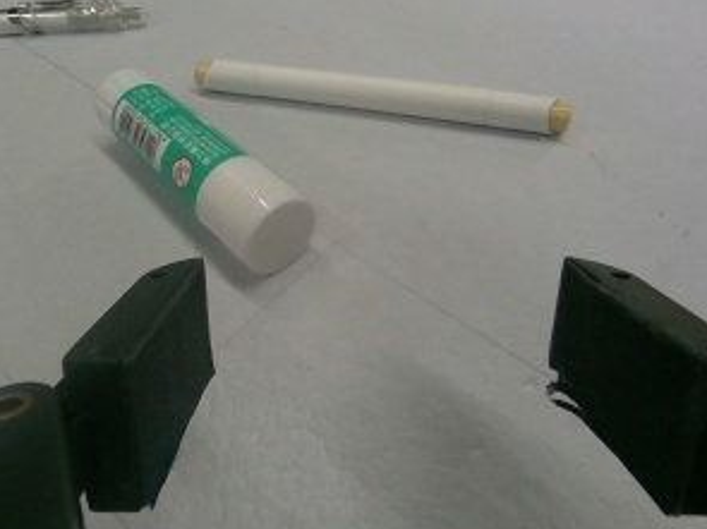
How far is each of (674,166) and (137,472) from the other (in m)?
0.190

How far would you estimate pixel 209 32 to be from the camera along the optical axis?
248mm

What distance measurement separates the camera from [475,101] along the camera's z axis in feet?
0.623

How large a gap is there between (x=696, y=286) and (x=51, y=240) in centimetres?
19.8

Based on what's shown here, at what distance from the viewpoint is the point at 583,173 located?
180 millimetres

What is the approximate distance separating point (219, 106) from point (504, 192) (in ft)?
0.386

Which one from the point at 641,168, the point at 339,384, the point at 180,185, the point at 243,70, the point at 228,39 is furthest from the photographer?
the point at 228,39

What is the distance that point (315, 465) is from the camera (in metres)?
0.122

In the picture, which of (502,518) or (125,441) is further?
(502,518)

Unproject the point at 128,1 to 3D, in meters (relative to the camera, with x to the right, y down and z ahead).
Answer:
(-0.121, -0.142, 0.273)

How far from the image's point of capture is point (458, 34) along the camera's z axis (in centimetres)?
23.9

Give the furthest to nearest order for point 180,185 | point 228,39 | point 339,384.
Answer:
point 228,39, point 180,185, point 339,384

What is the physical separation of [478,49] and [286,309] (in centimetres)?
15.5

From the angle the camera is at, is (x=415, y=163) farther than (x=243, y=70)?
No

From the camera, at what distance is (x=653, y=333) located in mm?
73

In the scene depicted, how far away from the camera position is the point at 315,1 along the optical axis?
0.864ft

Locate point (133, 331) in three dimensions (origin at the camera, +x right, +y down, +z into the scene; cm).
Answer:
(-3.0, 0.9, 6.9)

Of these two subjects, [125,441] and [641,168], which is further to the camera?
[641,168]

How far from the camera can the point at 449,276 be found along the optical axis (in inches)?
6.11

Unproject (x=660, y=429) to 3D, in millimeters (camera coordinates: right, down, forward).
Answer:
(42, 23, 73)

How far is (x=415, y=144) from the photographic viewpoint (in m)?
0.192

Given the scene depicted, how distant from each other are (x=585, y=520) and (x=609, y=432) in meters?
0.042

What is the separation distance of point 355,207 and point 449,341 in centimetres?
5.7
